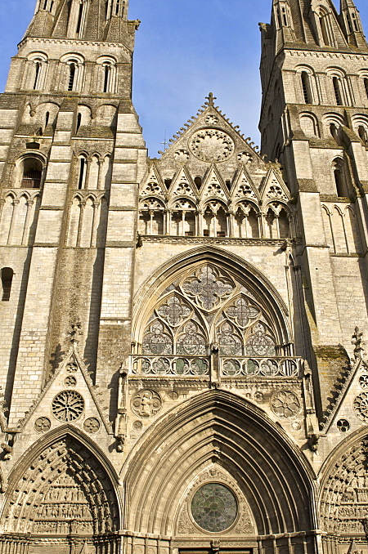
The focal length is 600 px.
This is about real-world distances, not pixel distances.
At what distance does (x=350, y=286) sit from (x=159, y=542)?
350 inches

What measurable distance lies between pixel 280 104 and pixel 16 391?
1533cm

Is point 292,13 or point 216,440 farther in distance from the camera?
point 292,13

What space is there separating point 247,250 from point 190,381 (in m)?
5.44

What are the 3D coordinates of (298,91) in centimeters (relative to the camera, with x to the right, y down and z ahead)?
(443, -717, 2314)

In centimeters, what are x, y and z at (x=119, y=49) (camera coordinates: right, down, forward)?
(-257, -913, 2421)

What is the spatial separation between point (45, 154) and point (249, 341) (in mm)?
9114

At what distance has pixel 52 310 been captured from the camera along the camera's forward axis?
53.0 feet

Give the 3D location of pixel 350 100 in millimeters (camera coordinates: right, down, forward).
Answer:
(6403, -6809, 23063)

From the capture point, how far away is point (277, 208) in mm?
19228

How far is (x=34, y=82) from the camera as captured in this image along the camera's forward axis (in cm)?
2277

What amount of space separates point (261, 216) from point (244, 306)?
3107mm

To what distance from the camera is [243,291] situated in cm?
1807

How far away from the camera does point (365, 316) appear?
16944mm

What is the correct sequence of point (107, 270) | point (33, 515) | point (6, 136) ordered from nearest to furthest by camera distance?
point (33, 515)
point (107, 270)
point (6, 136)

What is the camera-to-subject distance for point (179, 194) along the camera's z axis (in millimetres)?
19327

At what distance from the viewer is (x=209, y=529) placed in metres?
14.2

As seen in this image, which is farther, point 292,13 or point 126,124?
point 292,13

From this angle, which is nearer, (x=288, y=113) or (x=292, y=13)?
(x=288, y=113)

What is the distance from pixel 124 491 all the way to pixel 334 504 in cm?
479

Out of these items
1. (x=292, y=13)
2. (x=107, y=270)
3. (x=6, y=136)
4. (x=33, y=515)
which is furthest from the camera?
(x=292, y=13)

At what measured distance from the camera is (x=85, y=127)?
20787mm

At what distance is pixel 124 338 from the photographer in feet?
49.6
